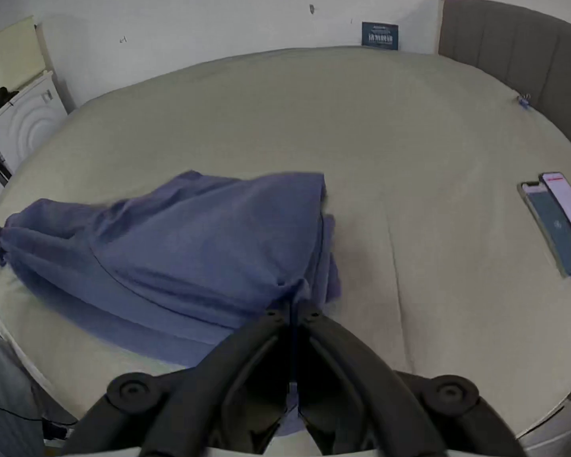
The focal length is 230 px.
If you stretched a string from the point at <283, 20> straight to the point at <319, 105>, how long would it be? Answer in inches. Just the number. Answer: 30.4
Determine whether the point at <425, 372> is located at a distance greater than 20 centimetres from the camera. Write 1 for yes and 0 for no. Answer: 0
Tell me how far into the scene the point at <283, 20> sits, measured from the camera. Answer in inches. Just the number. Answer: 26.9
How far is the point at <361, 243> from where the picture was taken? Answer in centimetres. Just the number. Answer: 17.9
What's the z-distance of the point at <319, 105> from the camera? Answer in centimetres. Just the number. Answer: 32.3
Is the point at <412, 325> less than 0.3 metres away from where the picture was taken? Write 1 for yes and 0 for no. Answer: 1
